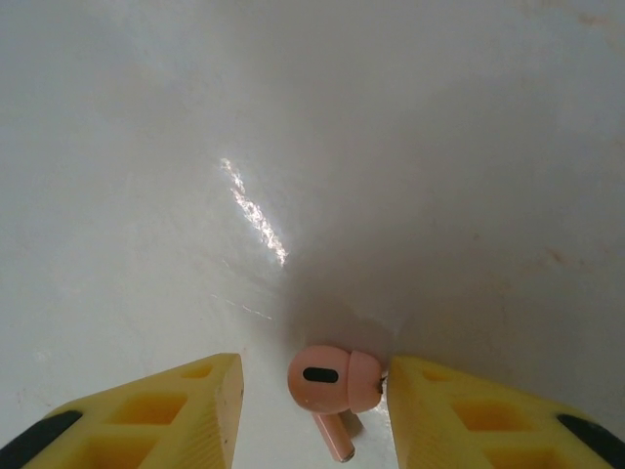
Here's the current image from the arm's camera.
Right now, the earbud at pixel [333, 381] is 0.3 inches from the gripper tips.
